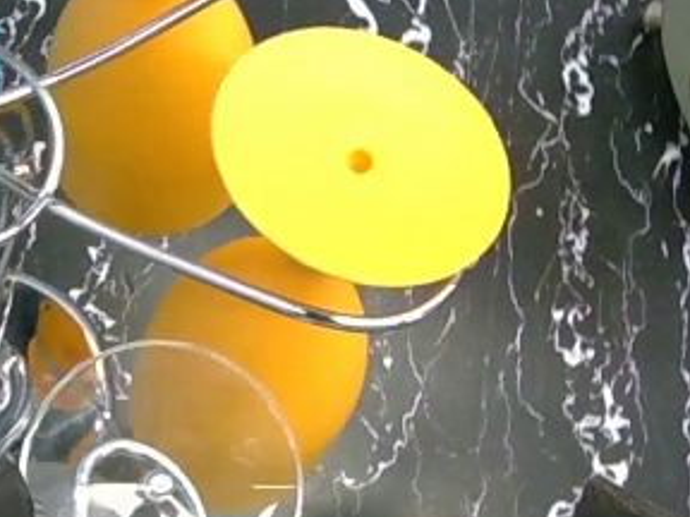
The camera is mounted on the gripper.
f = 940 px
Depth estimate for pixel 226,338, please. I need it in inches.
11.2in
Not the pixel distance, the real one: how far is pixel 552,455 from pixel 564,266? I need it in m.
0.132m
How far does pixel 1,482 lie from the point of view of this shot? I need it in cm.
13.2cm
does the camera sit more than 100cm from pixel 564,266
no
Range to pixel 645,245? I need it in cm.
68.3cm
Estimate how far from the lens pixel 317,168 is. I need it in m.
0.225m
